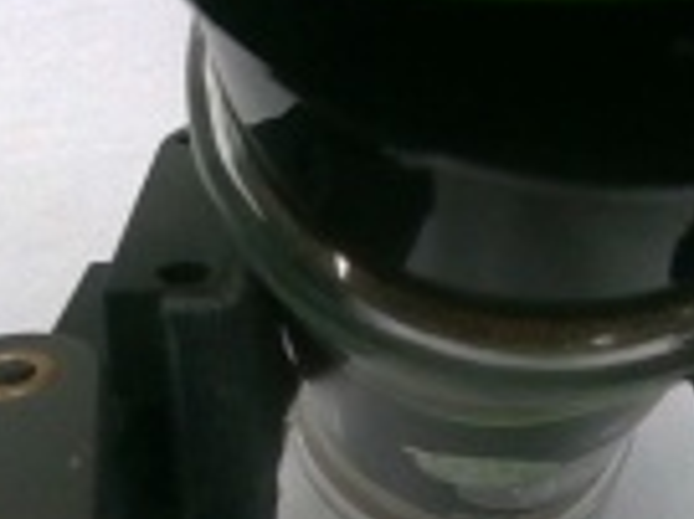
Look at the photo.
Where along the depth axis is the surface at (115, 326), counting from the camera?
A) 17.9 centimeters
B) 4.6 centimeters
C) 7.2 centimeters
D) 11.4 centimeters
C)

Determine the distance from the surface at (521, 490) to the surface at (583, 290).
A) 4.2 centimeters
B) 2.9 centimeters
A)

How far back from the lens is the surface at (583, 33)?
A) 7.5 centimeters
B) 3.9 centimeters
B)

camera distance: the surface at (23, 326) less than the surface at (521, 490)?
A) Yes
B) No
B)

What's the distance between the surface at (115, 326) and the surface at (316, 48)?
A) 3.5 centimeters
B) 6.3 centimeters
A)

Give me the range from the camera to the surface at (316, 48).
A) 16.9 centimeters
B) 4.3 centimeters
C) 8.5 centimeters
B)

